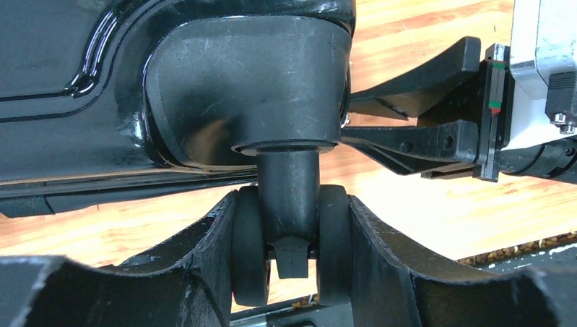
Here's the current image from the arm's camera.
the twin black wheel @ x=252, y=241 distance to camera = 118 mm
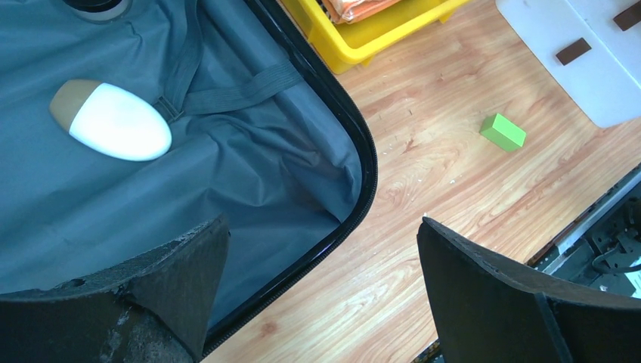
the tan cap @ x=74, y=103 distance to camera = 286 mm
